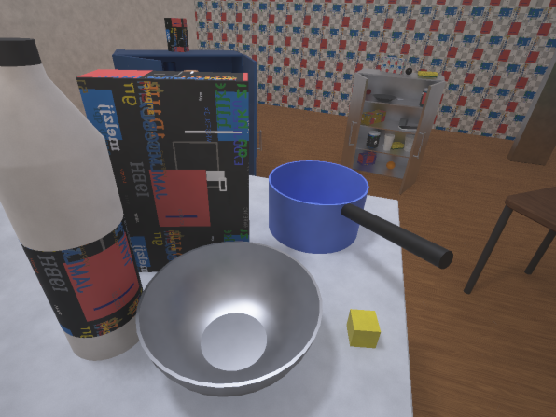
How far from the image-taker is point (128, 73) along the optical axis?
0.347 meters

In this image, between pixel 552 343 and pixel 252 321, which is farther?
pixel 552 343

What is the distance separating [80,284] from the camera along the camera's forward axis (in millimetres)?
284

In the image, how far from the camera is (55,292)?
28.6 cm

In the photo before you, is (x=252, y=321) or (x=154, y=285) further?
(x=252, y=321)

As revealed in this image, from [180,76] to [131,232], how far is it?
0.217 meters

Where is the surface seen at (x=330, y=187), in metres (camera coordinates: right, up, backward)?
(0.105, 0.041, -0.623)

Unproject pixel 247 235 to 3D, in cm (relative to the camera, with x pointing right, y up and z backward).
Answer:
(-4.3, -3.8, -44.0)

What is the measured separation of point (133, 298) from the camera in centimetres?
33.8

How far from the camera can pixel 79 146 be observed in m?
0.241

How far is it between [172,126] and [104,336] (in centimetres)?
23.8

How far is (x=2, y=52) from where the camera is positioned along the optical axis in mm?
207

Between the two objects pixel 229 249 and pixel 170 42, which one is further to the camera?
pixel 170 42

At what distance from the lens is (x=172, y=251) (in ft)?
1.454

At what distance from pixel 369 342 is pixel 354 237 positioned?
0.203 metres

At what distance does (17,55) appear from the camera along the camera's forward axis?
0.211m

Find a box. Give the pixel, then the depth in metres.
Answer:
[174,156], 0.369 metres

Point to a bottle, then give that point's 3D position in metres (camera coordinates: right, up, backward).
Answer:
(61, 201), at (-0.171, 0.005, -0.242)

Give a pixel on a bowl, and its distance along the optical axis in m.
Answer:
(229, 317), 0.393 m

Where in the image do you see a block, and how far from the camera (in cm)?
(363, 328), 35.8 cm

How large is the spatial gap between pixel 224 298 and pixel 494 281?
1471mm
